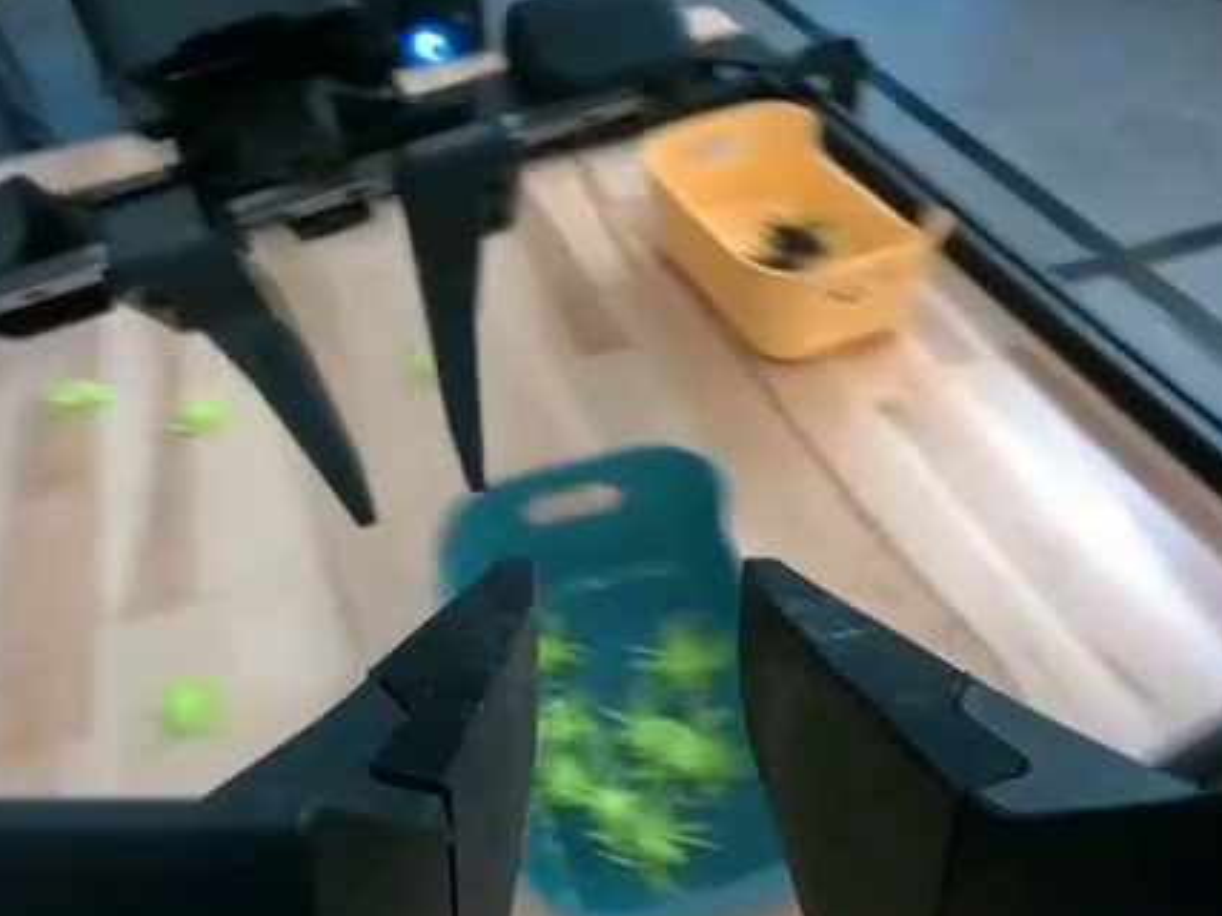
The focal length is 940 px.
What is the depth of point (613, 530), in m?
0.354
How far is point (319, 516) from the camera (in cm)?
40.8
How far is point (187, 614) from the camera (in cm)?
37.7
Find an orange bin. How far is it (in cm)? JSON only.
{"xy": [865, 284], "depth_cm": 42.5}
